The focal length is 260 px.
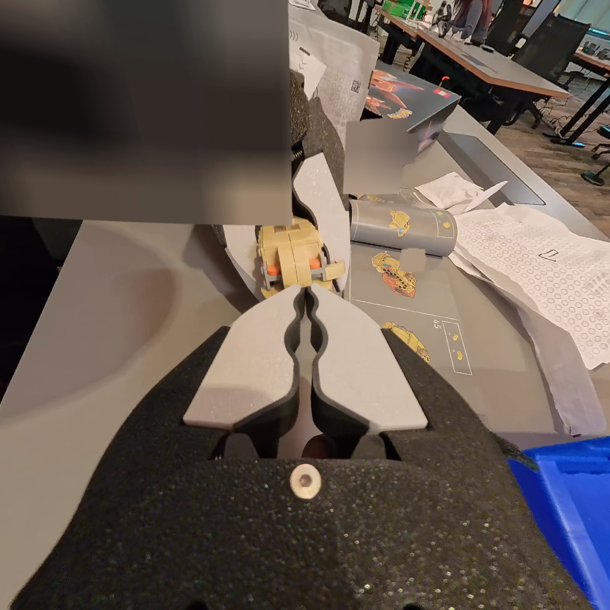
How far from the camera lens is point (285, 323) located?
0.097 metres

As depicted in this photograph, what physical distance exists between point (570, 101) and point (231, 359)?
7237mm

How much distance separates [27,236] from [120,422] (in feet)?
0.643

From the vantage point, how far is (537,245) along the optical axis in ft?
1.038

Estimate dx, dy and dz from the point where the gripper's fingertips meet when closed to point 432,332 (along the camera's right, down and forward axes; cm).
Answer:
(12.7, 3.7, 11.0)

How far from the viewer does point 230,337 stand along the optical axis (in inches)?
3.56

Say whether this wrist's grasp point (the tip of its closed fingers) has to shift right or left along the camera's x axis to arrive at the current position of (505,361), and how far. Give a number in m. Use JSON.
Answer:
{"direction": "right", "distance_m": 0.198}

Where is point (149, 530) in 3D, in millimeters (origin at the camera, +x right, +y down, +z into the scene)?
(-26, 38, 43)

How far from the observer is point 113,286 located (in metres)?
0.224

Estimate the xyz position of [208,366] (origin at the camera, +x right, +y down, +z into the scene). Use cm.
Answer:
(-3.0, 1.9, 7.9)

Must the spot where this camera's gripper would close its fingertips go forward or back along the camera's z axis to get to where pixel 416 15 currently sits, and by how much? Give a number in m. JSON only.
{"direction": "forward", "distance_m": 2.429}

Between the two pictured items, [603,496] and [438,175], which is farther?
[438,175]

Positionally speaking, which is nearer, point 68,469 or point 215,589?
point 215,589

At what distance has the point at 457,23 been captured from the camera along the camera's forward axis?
2464 millimetres

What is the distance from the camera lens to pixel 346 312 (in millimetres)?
104

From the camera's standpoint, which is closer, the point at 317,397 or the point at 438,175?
the point at 317,397

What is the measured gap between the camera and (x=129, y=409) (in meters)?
0.175

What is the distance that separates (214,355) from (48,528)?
0.160m

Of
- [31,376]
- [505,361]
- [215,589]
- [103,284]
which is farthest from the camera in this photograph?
[505,361]

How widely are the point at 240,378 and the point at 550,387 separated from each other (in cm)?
30.8

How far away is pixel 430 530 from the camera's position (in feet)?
0.144

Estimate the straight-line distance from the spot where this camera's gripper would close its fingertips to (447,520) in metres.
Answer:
0.113

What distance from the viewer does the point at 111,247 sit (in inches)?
9.66

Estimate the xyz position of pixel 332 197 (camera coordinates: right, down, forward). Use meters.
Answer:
(0.018, -0.072, 0.170)

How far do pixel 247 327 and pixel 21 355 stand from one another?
0.712ft

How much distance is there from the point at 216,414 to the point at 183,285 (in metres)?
0.198

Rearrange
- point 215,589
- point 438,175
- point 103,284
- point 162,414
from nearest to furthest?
point 215,589 → point 162,414 → point 103,284 → point 438,175
